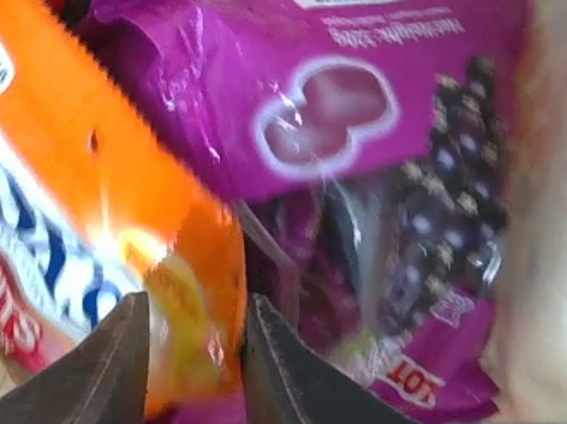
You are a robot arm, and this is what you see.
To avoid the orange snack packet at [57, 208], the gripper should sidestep right.
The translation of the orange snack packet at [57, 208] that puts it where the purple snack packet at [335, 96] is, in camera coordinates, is 7.0 cm to the right, 2.8 cm up and 0.0 cm forward.
